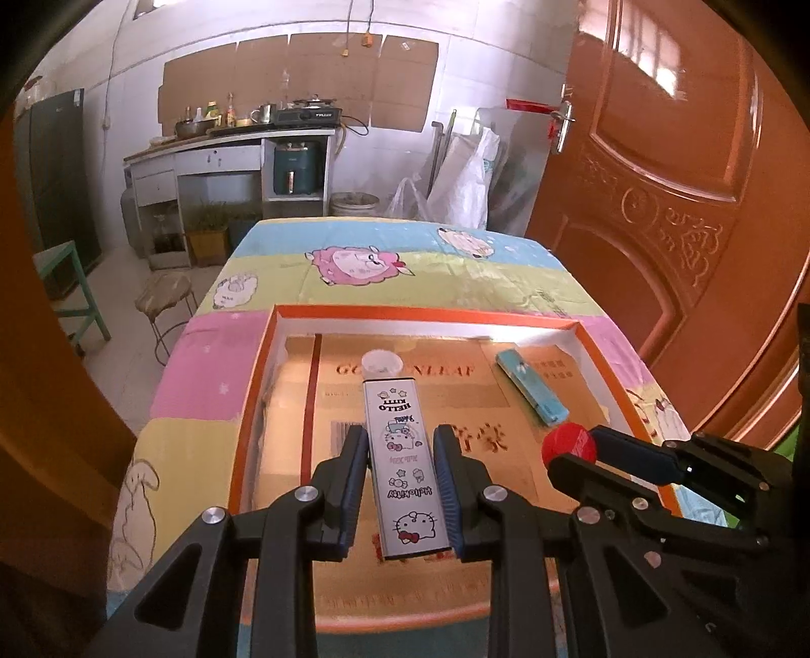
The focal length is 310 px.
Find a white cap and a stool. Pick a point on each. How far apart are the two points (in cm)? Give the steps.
White cap: pixel (380, 364), depth ~ 23.5 cm
Stool: pixel (164, 289), depth ~ 88.3 cm
Difference across the image ~ 89.7 cm
Depth difference = 88.3 - 23.5 = 64.8 cm
Distance = sqrt(difference across the image**2 + depth difference**2) = sqrt(89.7**2 + 64.8**2) = 110.7 cm
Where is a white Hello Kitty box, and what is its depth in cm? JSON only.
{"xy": [406, 492], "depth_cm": 10.8}
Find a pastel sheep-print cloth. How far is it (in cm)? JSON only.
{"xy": [347, 259], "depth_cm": 38.1}
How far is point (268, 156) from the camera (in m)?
1.194
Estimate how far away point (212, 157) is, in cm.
107.0
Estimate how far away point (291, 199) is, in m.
1.385
